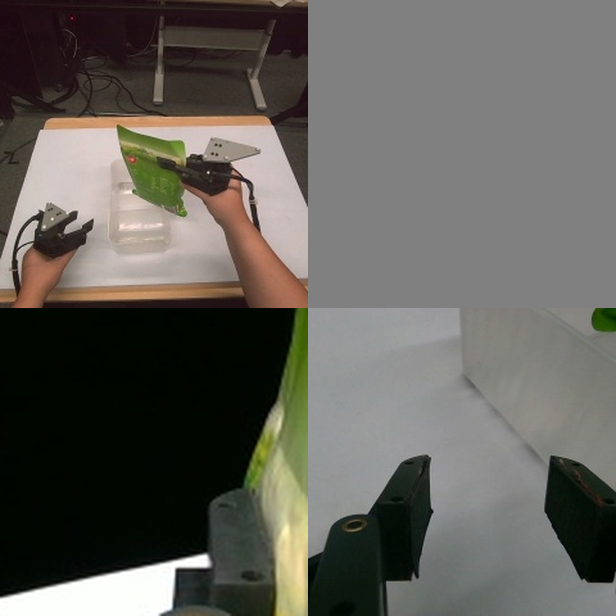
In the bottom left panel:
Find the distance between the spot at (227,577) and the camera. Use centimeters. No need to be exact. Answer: 8 centimeters.
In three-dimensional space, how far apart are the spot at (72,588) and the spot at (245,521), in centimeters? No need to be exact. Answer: 44 centimeters.
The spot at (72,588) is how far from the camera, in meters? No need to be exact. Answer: 0.52 meters.
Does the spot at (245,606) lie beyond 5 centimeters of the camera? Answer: Yep.
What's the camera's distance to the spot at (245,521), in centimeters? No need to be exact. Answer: 10 centimeters.
